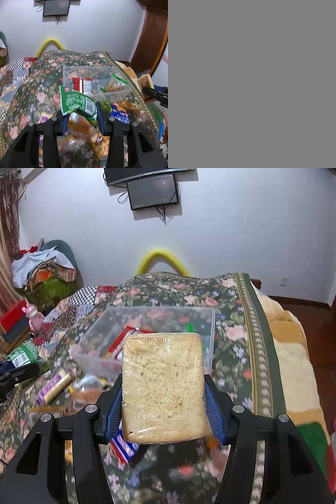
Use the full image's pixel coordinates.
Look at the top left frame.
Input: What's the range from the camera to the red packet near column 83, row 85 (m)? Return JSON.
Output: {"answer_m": 0.316}
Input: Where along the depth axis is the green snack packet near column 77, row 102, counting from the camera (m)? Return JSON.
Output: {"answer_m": 0.093}
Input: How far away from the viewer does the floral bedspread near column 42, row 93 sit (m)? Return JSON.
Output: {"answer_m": 0.286}
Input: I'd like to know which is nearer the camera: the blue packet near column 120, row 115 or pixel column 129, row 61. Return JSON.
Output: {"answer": "blue packet near column 120, row 115"}
